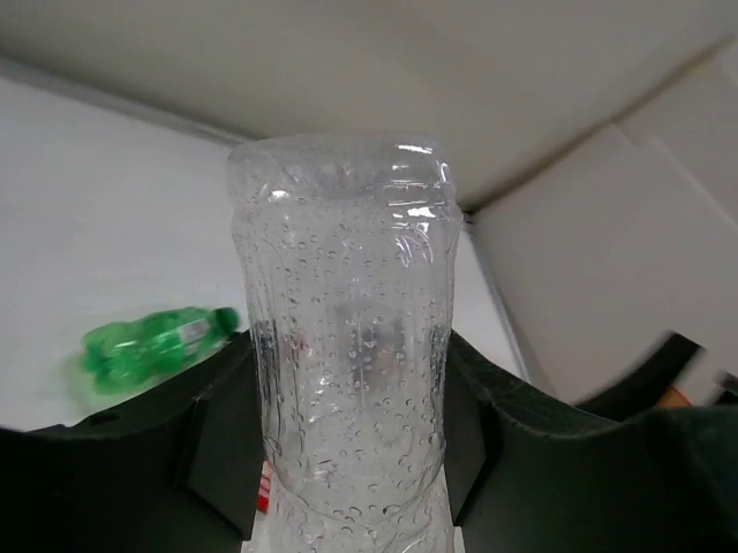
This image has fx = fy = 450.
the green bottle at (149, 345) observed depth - 15.7 in
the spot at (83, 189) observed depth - 19.2 in
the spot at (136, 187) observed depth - 20.9 in
